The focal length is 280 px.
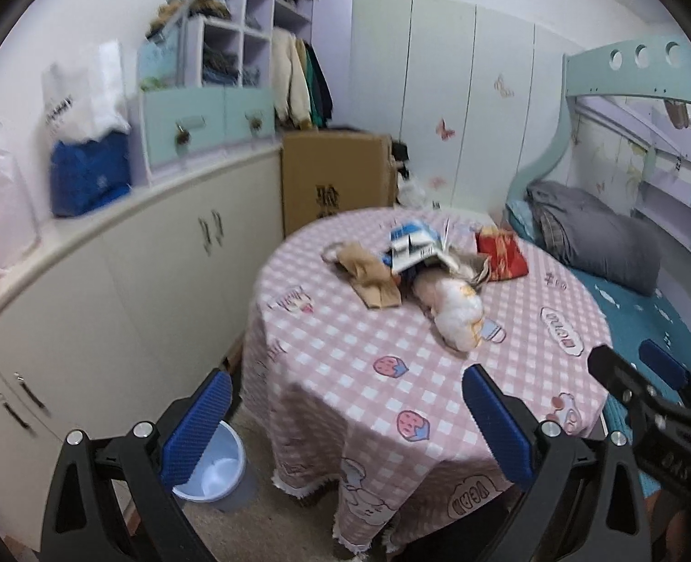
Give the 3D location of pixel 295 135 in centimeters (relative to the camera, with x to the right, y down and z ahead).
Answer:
(-21.9, -63.3, 110.1)

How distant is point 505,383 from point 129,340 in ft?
2.620

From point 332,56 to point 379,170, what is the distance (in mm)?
999

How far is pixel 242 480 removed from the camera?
0.559m

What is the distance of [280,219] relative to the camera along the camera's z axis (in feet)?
4.338

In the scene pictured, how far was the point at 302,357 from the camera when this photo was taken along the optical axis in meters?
0.266

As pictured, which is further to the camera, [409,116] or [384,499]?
[409,116]

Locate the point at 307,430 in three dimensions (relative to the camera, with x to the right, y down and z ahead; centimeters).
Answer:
(-4.6, 17.9, 30.3)

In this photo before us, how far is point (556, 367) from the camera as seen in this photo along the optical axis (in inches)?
9.80

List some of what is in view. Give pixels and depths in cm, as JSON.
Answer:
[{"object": "round table", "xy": [435, 396], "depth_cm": 23.1}, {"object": "blue-and-white carton", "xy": [410, 245], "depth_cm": 33.9}, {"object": "brown paper bag", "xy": [371, 281], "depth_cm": 34.6}, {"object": "light-blue waste bin", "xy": [220, 474], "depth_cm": 65.4}]

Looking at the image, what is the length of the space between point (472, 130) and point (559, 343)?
1.656 m

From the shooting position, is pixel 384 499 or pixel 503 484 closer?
pixel 503 484

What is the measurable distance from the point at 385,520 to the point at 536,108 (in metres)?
2.074

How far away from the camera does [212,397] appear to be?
0.091 m

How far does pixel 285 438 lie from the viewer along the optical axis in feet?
1.037

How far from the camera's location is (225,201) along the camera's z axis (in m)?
0.899

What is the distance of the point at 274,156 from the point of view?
114.0cm

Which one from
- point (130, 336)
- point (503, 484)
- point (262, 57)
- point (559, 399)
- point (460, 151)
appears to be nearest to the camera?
point (503, 484)
